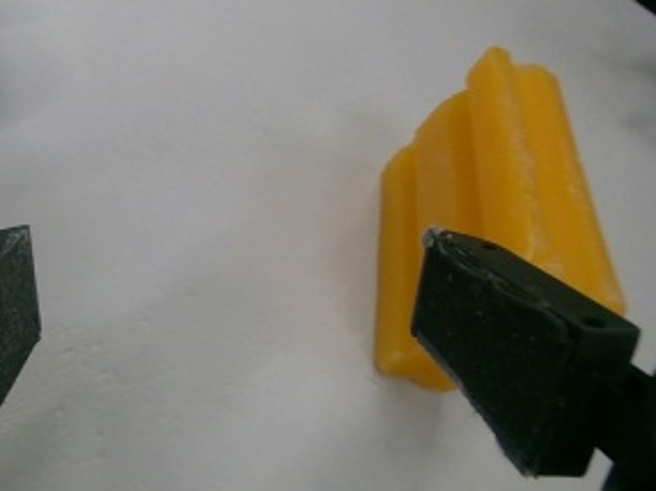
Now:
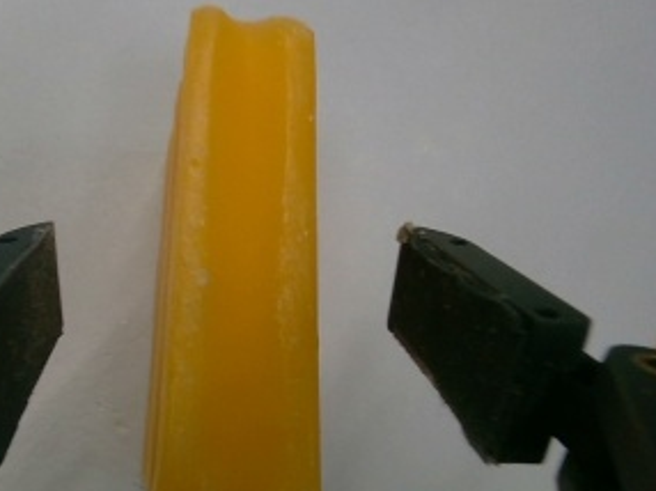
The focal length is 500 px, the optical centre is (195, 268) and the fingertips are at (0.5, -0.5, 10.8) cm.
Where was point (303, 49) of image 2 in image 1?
[552, 84]
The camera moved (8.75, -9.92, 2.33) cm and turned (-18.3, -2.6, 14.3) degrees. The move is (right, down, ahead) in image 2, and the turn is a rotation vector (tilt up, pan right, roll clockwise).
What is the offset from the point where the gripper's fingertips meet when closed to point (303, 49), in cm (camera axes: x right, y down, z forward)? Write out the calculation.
Same point in image 1: (552, 84)
Lens distortion: small
With the camera's turn undone = (552, 84) rotated by (18.3, 2.6, -14.3) degrees = (584, -261)
Shift in y = -261 - 49 = -310 px
Pixels from centre = -261 - 268 = -529 px
Depth = (focal length * move down - pixels from centre * move ahead) / shift = (500 * (-9.92) - (-529) * 2.33) / (-310) = (-4960 - (-1232.57)) / (-310) = -3727.43 / (-310) = 12.0 cm
Right of the camera = (x - centre x) * depth / focal length = (303 - 195) * 12.0 / 500 = 2.6 cm
Down from the camera = (y - centre y) * depth / focal length = (49 - 268) * 12.0 / 500 = -5.3 cm
From the fingertips = (right, down, depth) - fingertips = (2.6, -5.3, 12.0) - (0.5, -0.5, 10.8) = (2.1, -4.8, 1.2) cm
Would the fingertips close on that exact spot? no
